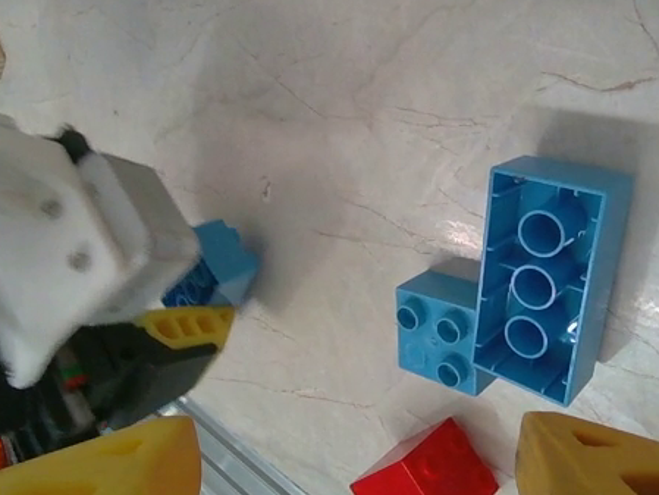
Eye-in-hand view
Depth-wise, along the approach, the small blue lego located at [439, 328] lies in front of the fingers by 8.4 cm.
Between the red lego located at [424, 485] and the long blue lego located at [545, 279], my fingertips are closest to the long blue lego.
To reach the small blue lego located at [439, 328], the hand has to go right.
